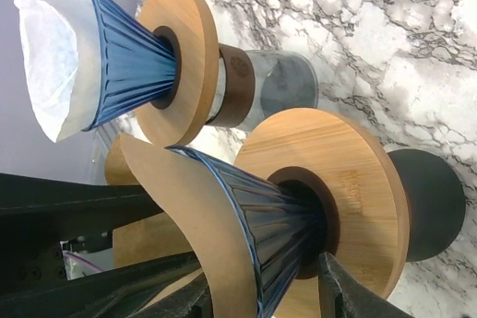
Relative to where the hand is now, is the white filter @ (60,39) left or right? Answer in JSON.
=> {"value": "left"}
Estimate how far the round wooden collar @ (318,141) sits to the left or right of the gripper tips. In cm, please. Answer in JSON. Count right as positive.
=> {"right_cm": 2.0}
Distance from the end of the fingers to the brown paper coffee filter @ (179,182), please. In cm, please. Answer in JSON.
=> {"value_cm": 5.1}
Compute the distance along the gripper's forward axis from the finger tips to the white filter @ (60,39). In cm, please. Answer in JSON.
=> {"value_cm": 12.0}
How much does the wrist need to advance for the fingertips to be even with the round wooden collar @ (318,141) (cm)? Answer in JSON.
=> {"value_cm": 6.1}
